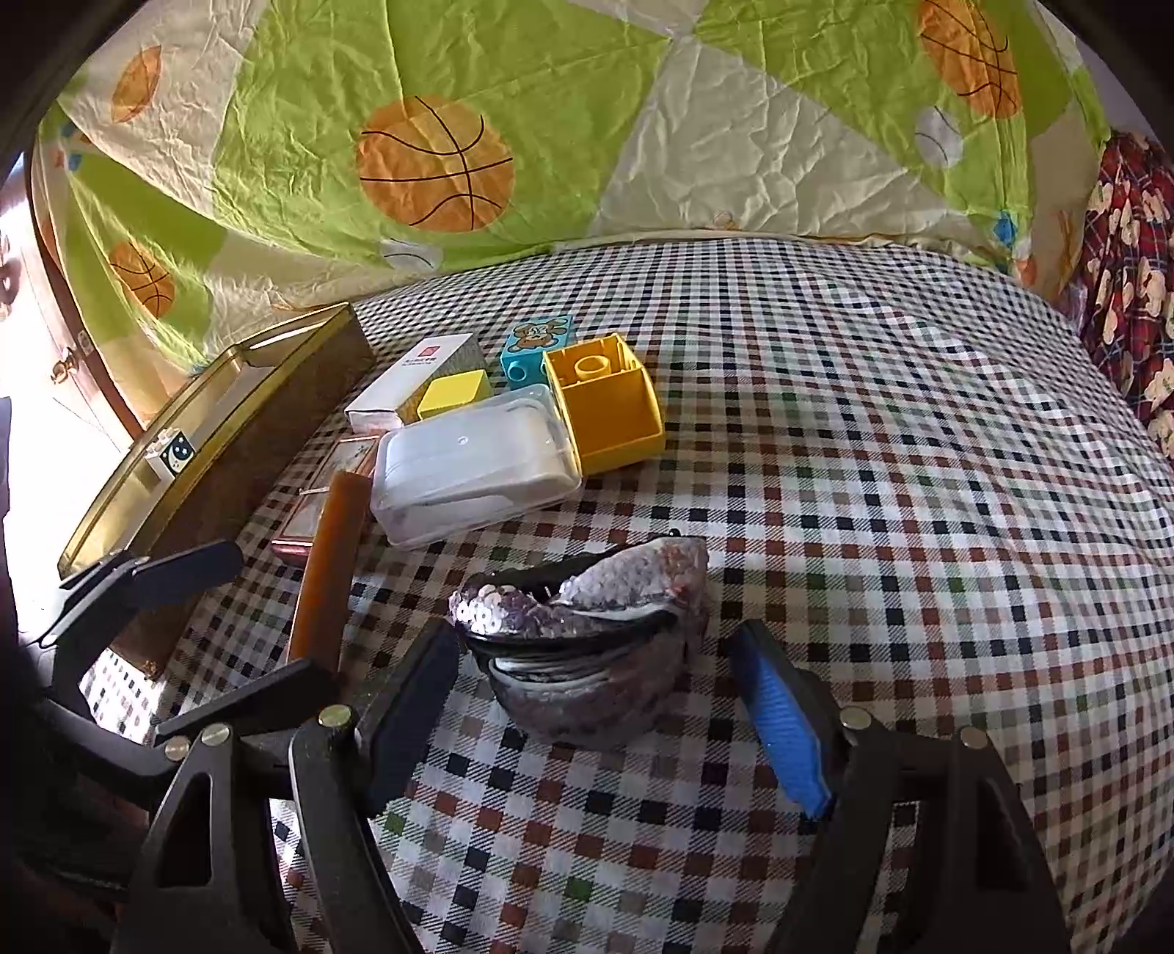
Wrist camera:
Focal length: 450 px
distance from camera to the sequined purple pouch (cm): 9.5
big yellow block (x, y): (x=606, y=407)
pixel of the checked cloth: (x=918, y=514)
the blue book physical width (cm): no blue book visible
